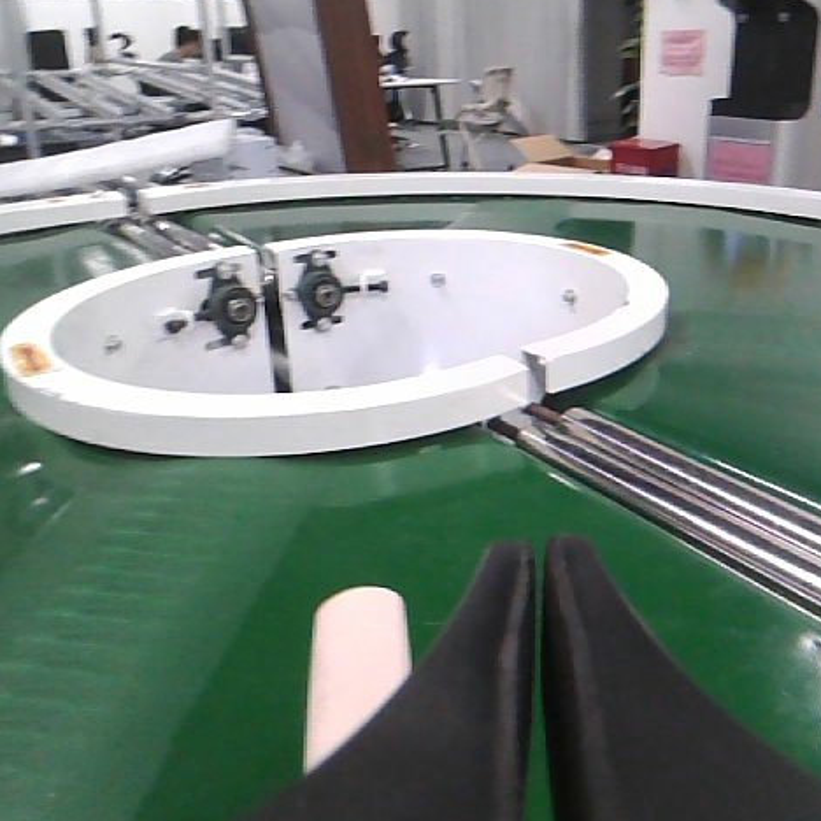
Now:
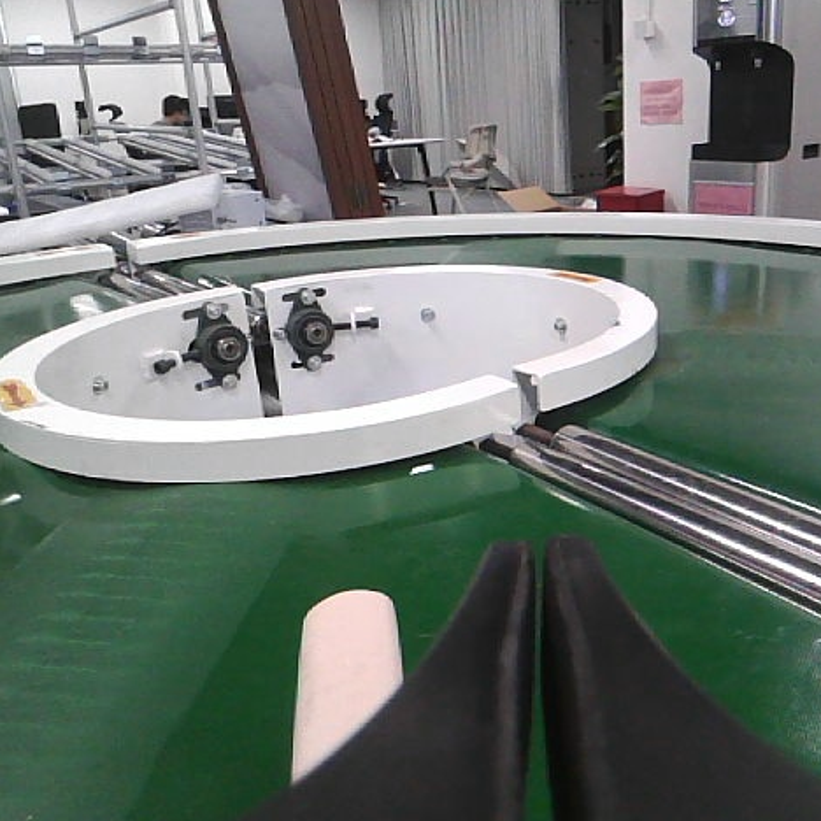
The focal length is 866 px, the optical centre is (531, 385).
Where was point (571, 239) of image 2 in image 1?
[583, 202]
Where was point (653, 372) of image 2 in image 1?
[660, 354]
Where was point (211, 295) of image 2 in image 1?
[224, 255]
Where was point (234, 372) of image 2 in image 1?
[244, 332]
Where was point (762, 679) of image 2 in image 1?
[751, 681]
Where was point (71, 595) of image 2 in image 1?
[88, 568]
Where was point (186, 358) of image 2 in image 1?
[198, 318]
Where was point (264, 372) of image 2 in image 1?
[273, 330]
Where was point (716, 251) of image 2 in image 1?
[727, 221]
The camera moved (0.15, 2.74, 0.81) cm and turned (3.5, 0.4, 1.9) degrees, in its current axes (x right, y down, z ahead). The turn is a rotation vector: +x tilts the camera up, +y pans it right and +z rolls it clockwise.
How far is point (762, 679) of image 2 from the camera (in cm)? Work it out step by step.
Same point in image 1: (751, 681)
Lens distortion: small
With the camera's turn undone = (751, 681) rotated by (-3.5, -0.4, -1.9) degrees = (760, 733)
Parallax in y = 733 − 679 = 54 px
Pixels from centre = 733 − 385 = 348 px
Depth = (focal length × move down − pixels from centre × move ahead) ÷ parallax = (866 × 2.74 − 348 × 0.81) ÷ 54 = (2372.84 − 281.88) ÷ 54 = 2090.96 ÷ 54 = 38.7 cm
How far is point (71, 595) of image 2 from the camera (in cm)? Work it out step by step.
Same point in image 1: (88, 568)
Lens distortion: small
With the camera's turn undone = (88, 568) rotated by (-3.5, -0.4, -1.9) degrees = (81, 640)
Parallax in y = 640 − 595 = 45 px
Pixels from centre = 640 − 385 = 255 px
Depth = (focal length × move down − pixels from centre × move ahead) ÷ parallax = (866 × 2.74 − 255 × 0.81) ÷ 45 = (2372.84 − 206.55) ÷ 45 = 2166.29 ÷ 45 = 48.1 cm
